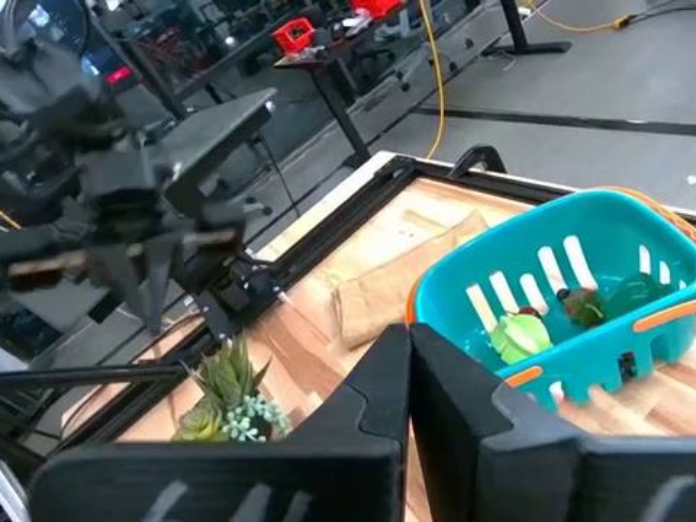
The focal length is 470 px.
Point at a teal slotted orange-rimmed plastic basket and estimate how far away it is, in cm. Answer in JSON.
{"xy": [598, 237], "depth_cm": 44.7}
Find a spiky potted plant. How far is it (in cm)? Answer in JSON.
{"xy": [234, 415], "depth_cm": 49.3}
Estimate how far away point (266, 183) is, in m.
3.777
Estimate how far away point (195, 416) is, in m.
0.505
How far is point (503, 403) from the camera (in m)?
0.068
